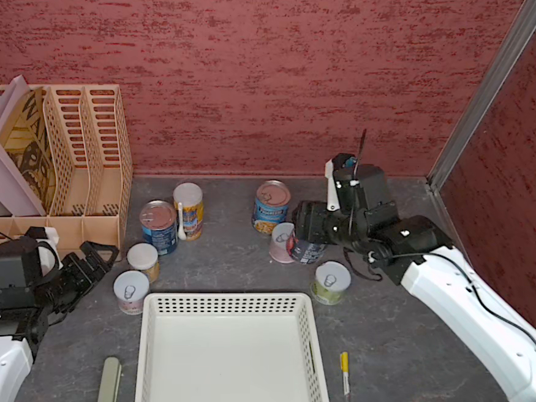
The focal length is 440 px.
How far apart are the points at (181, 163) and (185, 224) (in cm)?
25.5
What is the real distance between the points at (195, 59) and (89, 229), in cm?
46.1
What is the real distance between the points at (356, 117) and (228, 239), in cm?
44.4
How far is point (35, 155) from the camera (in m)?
1.03
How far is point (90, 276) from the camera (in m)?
0.72
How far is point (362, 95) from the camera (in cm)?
106.7
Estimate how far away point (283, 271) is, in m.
1.05
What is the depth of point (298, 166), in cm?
123.7
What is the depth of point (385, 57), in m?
0.99
